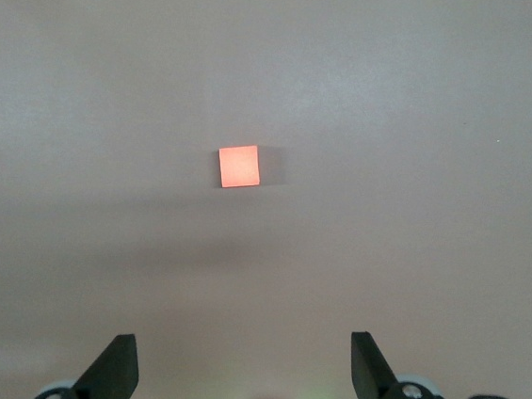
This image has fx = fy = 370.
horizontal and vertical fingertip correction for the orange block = left 33 mm, up 84 mm
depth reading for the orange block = 585 mm
